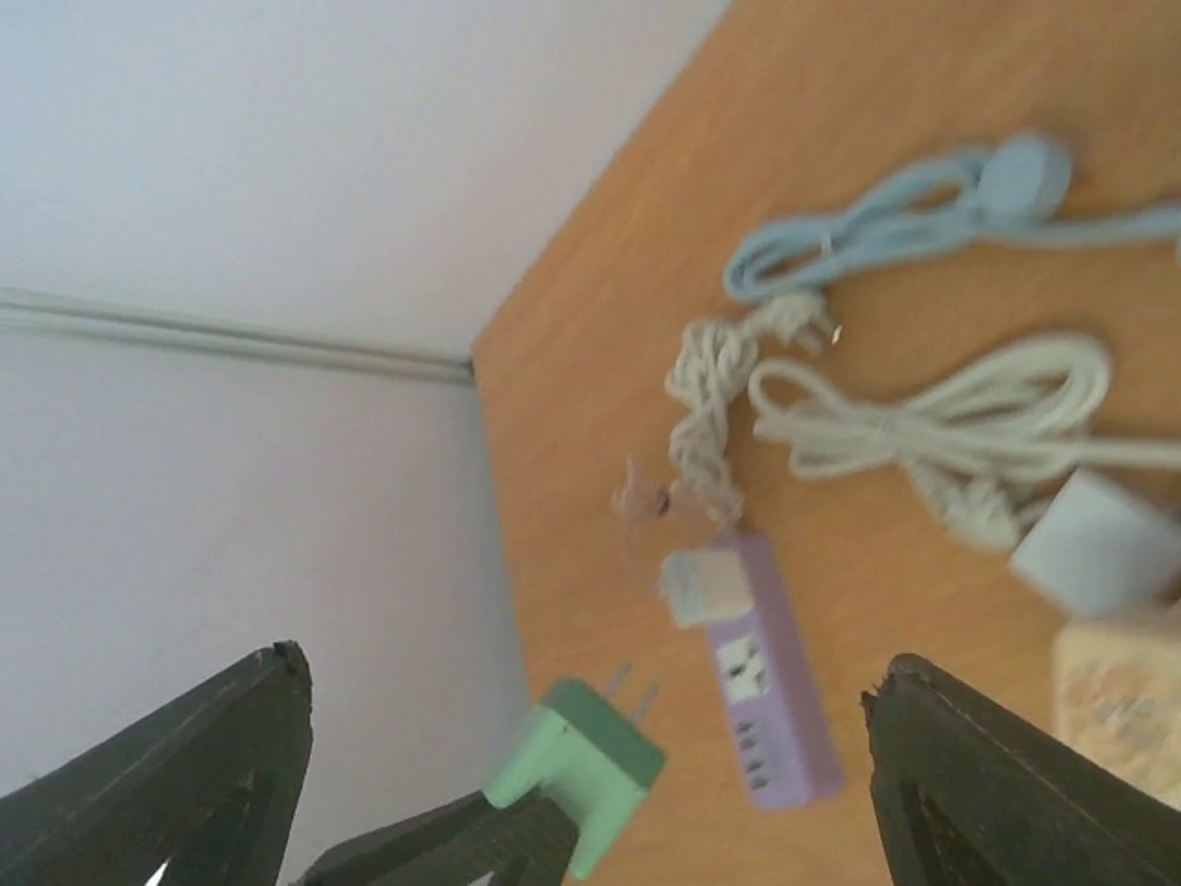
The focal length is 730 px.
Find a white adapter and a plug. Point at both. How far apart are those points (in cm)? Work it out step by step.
White adapter: at (1100, 554), depth ≈ 28.8 cm
Plug: at (580, 752), depth ≈ 21.8 cm
Difference across the image ≈ 21.4 cm
Depth difference = 28.8 - 21.8 = 7.0 cm
Straight-line distance = √(difference across the image² + depth difference²) = √(21.4² + 7.0²) = 22.5 cm
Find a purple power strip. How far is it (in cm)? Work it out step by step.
Position in the image: (788, 761)
Edges: (719, 684), (806, 657)
Apparent size = √((806 - 719)² + (684 - 657)²) = 91 px
Actual size ≈ 5.5 cm
Distance = focal length · actual size / apparent size = 730 · 5.5 / 91 = 44.1 cm
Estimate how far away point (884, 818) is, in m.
0.090
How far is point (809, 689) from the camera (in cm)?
42.7
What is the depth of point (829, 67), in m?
0.455
